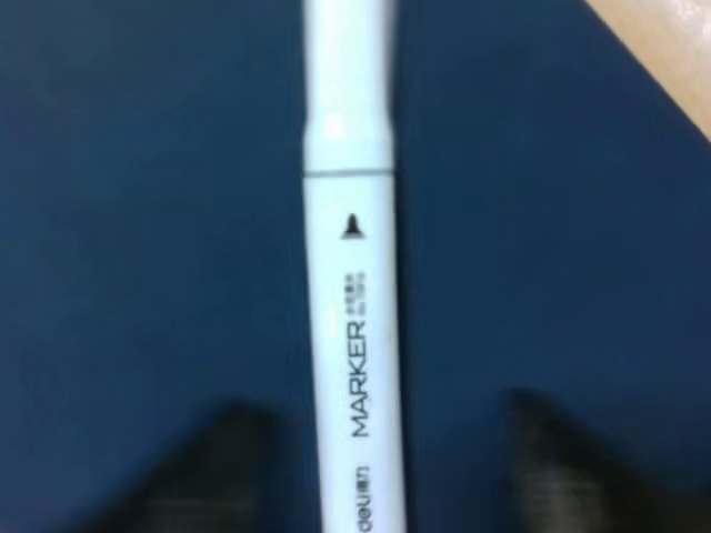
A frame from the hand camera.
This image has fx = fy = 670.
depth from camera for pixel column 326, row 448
I'd estimate 13 cm.

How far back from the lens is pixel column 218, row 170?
Pixel column 218, row 170 sits about 13 cm away.

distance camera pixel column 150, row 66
Its depth is about 13 cm.

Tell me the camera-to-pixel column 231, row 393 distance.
Pixel column 231, row 393 sits about 14 cm away.

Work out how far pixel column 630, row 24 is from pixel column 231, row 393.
Around 11 cm, point to point.

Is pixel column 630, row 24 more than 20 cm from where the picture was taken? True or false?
False

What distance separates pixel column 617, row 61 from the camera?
I'd estimate 14 cm.

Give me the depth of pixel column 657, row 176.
It's about 14 cm away.

